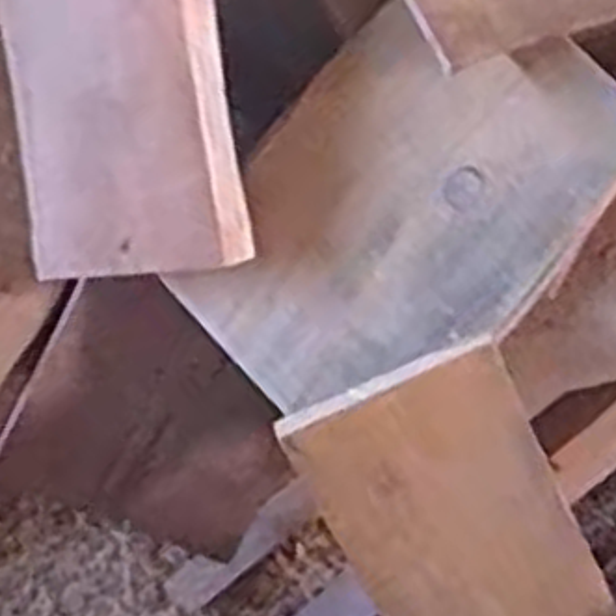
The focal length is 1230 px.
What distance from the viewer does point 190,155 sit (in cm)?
90.2

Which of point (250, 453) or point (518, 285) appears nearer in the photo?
point (518, 285)

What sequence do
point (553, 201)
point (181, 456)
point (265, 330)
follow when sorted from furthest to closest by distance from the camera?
point (181, 456)
point (265, 330)
point (553, 201)

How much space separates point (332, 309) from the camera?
0.931 m

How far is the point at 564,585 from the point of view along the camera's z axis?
973 millimetres

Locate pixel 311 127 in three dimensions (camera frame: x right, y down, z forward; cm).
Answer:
(0.3, -13.7, 92.8)

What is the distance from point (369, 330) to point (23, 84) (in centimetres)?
32.6

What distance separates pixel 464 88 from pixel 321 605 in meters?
0.463

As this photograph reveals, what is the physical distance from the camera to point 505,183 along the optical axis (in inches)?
34.26

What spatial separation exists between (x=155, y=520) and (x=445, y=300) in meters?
0.356

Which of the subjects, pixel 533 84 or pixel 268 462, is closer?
pixel 533 84

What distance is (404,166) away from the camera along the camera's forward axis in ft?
2.958

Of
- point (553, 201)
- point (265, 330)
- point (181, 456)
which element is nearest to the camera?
point (553, 201)

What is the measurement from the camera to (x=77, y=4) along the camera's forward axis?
2.980ft

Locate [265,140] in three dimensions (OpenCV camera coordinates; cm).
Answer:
(-3.3, -12.9, 94.2)

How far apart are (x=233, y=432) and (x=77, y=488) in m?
0.138

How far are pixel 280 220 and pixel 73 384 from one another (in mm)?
238

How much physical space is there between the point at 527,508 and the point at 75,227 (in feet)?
1.332

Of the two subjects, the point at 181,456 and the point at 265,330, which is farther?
the point at 181,456

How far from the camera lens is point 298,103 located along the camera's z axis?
0.932 meters

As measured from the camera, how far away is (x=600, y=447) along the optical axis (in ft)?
3.158

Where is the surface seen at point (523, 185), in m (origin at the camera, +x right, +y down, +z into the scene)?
(0.154, -0.087, 0.865)

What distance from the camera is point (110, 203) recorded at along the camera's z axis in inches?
36.90
